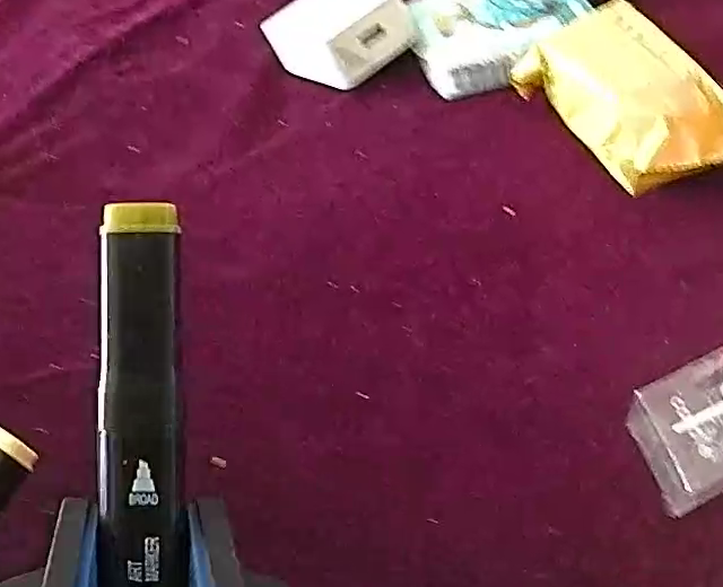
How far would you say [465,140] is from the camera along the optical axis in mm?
241

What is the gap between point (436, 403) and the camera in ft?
0.59

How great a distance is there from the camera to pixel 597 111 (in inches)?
8.52

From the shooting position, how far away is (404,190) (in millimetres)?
231

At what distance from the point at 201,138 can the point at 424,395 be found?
148mm

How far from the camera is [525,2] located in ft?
0.85

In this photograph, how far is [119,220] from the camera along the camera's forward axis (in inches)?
3.96

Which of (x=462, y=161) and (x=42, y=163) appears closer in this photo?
(x=462, y=161)

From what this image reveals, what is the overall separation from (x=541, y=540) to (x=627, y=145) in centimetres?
12.4

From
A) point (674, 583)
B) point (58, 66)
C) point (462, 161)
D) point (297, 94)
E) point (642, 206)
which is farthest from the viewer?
point (58, 66)

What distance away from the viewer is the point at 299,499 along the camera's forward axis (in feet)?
0.55

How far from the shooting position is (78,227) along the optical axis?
24.8 cm

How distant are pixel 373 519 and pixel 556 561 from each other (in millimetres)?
46

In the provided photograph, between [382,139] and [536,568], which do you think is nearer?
[536,568]

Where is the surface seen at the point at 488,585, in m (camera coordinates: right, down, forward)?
(0.033, 0.064, 0.148)

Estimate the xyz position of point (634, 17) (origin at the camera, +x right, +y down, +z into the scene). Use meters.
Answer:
(0.105, -0.097, 0.225)

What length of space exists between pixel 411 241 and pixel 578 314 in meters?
0.06

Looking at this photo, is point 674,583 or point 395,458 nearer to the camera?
point 674,583

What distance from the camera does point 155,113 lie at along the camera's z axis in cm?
28.8

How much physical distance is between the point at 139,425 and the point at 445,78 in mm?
195

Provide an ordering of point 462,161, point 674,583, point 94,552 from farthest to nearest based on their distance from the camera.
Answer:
point 462,161
point 674,583
point 94,552

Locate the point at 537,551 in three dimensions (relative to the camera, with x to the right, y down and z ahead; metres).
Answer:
(0.044, 0.057, 0.151)

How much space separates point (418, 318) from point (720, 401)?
88 mm
